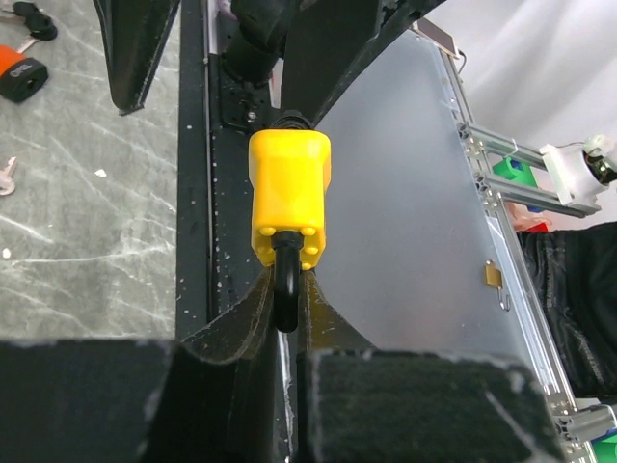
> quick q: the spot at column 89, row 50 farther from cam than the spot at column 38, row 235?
yes
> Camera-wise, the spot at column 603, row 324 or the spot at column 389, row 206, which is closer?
the spot at column 389, row 206
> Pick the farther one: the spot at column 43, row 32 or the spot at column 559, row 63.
the spot at column 559, row 63
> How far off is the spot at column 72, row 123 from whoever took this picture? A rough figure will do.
37 centimetres
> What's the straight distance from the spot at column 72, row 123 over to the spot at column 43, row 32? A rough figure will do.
11 centimetres
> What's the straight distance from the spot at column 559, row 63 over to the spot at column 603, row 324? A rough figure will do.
79 centimetres
